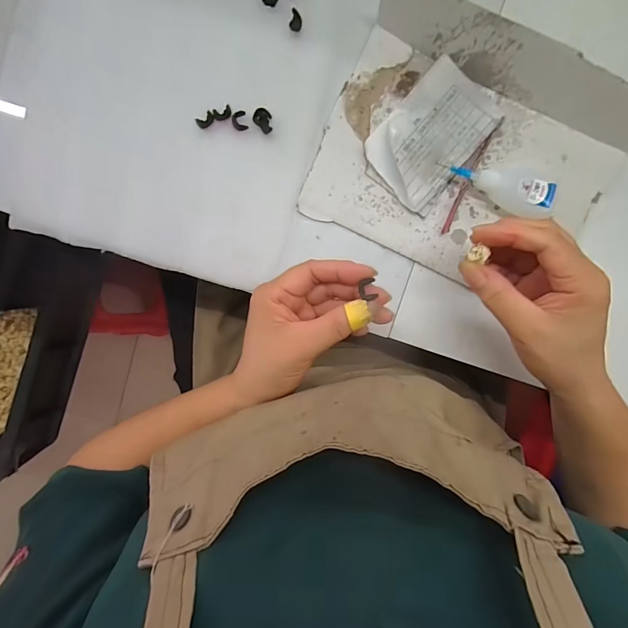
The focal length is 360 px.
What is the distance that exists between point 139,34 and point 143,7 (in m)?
0.022

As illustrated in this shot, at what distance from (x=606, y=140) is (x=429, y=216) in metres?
0.151

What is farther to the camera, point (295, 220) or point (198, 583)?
point (295, 220)

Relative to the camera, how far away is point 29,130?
323 mm

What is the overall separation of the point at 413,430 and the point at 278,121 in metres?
0.274

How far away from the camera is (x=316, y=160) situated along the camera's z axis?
0.320 metres

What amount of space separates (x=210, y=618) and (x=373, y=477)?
0.098 meters

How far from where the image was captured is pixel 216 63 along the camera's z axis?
1.019 ft

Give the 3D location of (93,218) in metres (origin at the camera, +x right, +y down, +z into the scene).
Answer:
(-0.194, -0.085, 0.322)

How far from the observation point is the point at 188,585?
0.175 meters

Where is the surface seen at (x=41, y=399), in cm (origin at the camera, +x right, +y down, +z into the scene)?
(-43.2, 13.6, 57.8)

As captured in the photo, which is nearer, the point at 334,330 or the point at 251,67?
the point at 334,330

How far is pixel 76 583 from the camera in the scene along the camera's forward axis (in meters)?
0.193

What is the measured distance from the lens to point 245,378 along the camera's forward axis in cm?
25.7

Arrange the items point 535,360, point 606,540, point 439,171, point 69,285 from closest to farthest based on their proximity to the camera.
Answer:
point 606,540 → point 535,360 → point 439,171 → point 69,285

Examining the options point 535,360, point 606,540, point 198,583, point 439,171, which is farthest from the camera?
point 439,171

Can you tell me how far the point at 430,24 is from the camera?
285mm

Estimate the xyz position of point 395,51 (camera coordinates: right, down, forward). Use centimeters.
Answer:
(6.8, -21.9, 30.5)

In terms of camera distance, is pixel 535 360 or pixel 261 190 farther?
pixel 261 190

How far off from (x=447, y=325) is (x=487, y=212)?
4.07 inches

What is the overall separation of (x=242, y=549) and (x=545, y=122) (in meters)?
0.383

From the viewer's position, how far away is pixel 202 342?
450 mm

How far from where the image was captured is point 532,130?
1.011 feet
